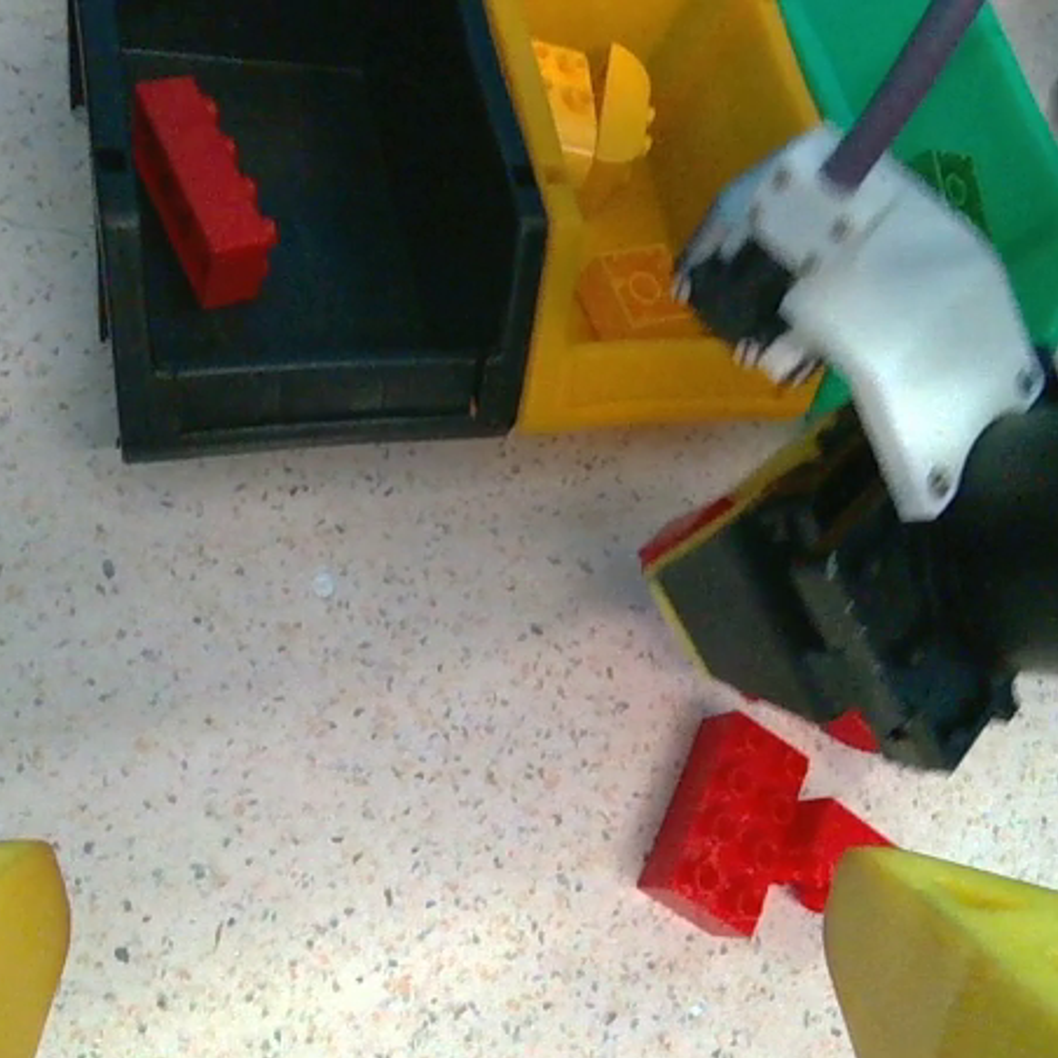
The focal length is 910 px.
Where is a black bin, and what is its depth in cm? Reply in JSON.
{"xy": [366, 111], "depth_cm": 34.9}
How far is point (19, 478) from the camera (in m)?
0.266
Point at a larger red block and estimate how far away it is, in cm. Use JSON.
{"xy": [204, 200], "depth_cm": 27.5}
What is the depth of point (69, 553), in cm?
26.3
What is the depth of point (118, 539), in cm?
26.9
